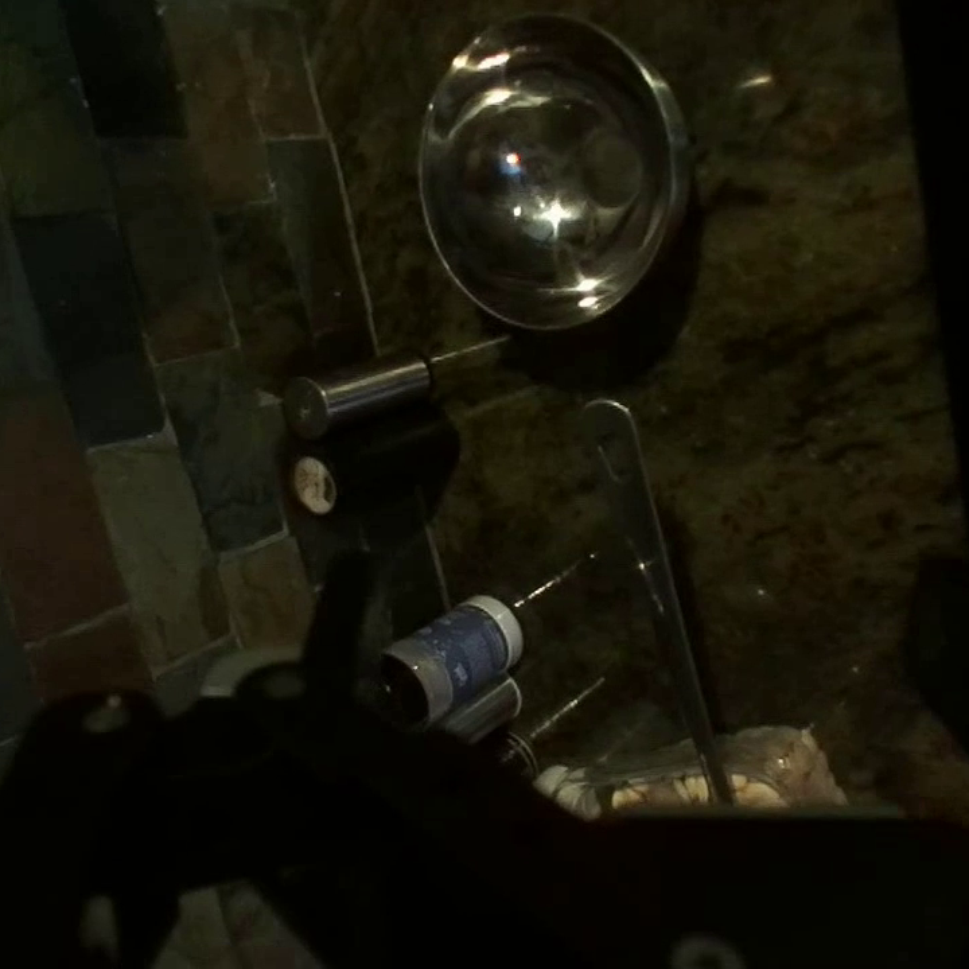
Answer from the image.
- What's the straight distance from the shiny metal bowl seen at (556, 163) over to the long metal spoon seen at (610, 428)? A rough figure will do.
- Looks like 13 centimeters.
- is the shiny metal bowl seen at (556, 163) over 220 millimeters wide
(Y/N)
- N
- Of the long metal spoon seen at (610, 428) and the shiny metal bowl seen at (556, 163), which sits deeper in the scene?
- Looks like the shiny metal bowl.
